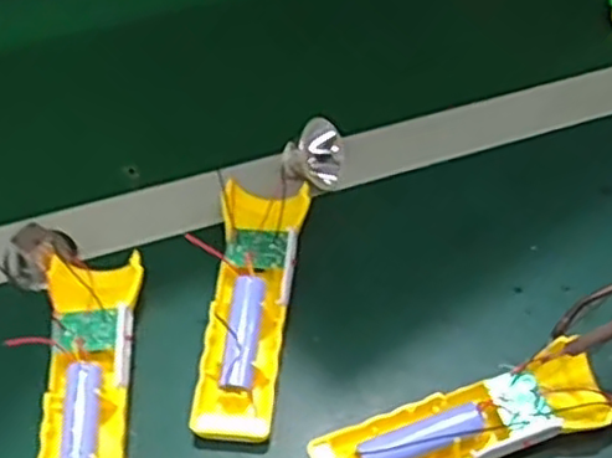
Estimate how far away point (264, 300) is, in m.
0.467
